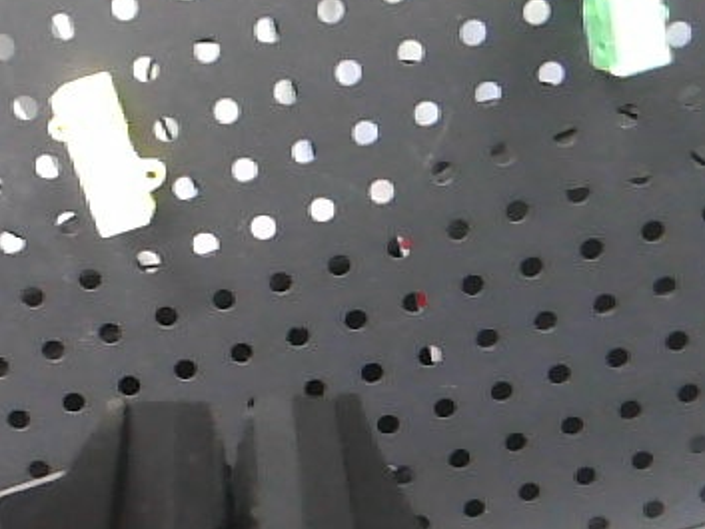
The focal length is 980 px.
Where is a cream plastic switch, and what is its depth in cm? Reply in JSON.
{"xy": [106, 154], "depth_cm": 22.9}
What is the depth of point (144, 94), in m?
0.242
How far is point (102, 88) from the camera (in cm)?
23.7
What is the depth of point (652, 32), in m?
0.224
